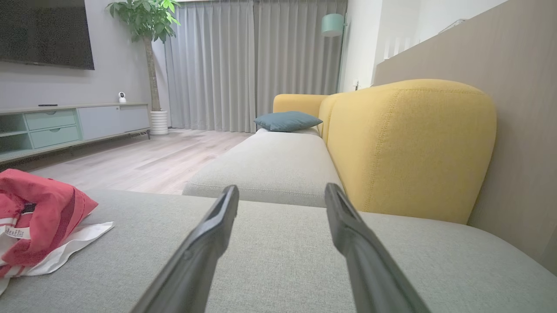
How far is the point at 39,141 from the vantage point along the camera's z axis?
5.569 ft

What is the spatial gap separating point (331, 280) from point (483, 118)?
533 millimetres

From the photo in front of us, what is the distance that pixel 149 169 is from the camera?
178.9cm

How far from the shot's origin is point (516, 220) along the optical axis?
0.458 meters

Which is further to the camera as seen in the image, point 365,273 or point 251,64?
point 251,64

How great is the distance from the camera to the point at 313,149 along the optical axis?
115.3cm

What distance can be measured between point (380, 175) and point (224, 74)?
12.177 feet

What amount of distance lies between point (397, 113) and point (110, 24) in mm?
3601

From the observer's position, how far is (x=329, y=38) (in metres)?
3.291

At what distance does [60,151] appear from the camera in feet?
7.033

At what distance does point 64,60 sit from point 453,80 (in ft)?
10.341

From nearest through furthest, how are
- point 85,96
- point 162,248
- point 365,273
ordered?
point 365,273
point 162,248
point 85,96

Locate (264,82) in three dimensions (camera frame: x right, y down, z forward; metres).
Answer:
(-0.241, -1.555, 3.621)

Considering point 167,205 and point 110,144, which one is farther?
point 110,144

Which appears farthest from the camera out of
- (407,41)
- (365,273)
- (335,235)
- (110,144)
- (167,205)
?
(110,144)

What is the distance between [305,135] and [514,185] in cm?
119.8

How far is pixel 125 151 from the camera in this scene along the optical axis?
92.30 inches

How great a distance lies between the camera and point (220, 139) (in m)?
3.135

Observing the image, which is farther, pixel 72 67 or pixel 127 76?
pixel 127 76

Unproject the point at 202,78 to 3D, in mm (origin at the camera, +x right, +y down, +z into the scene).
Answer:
(-1324, -1662, 3714)

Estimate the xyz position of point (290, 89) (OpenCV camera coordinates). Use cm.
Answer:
(19.9, -142.1, 360.0)

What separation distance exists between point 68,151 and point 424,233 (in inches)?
123.86

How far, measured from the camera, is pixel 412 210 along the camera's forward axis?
1.874 ft
